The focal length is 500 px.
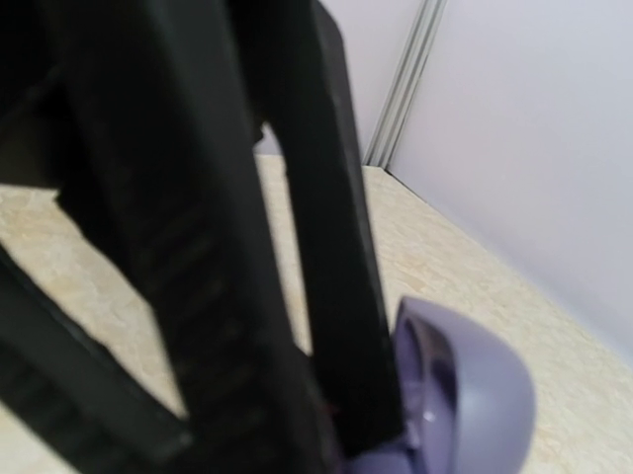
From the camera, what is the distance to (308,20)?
0.081 metres

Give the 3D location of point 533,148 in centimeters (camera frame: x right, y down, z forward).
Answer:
(30.7, -12.3, 65.8)

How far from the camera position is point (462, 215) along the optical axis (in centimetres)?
76.9

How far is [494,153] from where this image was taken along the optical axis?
718 millimetres

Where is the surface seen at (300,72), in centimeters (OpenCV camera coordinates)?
(-0.2, -2.8, 8.2)

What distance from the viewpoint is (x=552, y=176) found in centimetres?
63.4

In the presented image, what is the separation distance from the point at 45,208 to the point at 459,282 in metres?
0.441

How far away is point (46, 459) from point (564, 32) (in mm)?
726

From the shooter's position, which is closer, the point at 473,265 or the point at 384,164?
the point at 473,265

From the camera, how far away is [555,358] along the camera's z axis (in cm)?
47.0

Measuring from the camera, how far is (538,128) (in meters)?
0.651

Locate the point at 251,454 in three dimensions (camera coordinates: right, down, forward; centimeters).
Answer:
(-0.5, 1.8, 4.1)

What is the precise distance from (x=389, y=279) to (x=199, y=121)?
491 mm

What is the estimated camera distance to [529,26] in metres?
0.658

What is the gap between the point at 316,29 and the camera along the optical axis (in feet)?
0.268

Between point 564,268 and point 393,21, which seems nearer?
point 564,268

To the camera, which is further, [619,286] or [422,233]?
[422,233]

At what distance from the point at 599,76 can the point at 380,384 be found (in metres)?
0.651

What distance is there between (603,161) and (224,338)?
0.654 m

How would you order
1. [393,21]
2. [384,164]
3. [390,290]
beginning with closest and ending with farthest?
1. [390,290]
2. [393,21]
3. [384,164]

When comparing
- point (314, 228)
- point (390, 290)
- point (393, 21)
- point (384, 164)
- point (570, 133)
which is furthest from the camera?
point (384, 164)

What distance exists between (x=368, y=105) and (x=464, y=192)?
0.235 m

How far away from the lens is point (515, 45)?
0.679m
